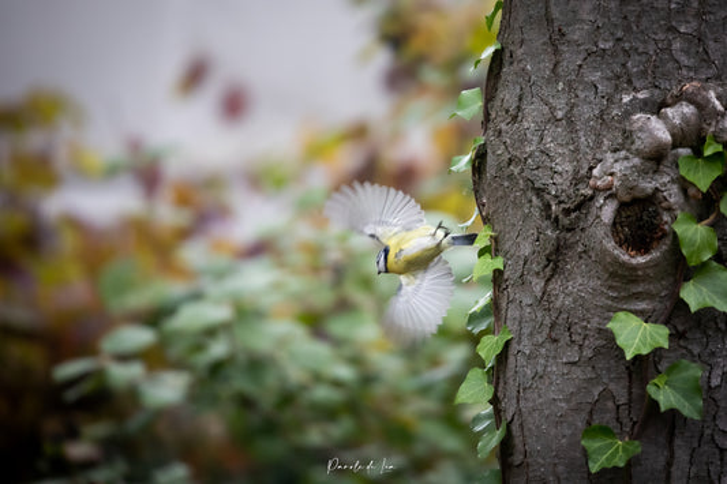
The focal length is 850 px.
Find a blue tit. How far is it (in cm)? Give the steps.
Pixel: (403, 254)
Endpoints: (363, 183), (439, 323)
Apparent span = √((439 - 363)² + (323 - 183)²) = 159 px
True span ≈ 14.4 cm
Distance = focal length · true span / apparent span = 850 · 14.4 / 159 = 77.0 cm
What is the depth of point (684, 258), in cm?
64.7
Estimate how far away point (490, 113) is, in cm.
73.1
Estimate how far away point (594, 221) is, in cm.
66.6
